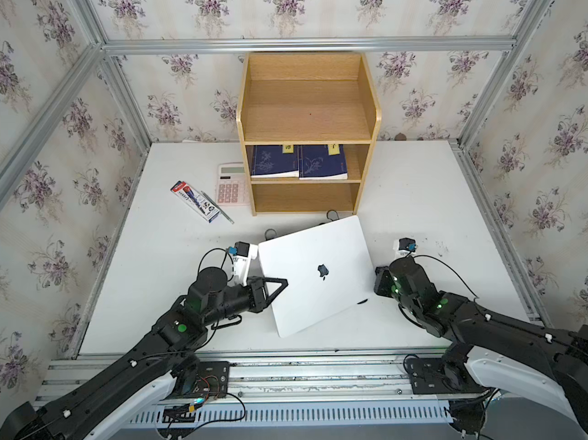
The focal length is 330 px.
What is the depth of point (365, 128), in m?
0.815
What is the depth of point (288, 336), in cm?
72.4
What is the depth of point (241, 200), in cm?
104.8
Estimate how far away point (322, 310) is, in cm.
80.7
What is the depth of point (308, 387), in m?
0.738
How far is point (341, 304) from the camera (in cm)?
83.2
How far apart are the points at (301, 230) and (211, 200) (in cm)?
38.0
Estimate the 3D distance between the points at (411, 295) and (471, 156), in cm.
77.7
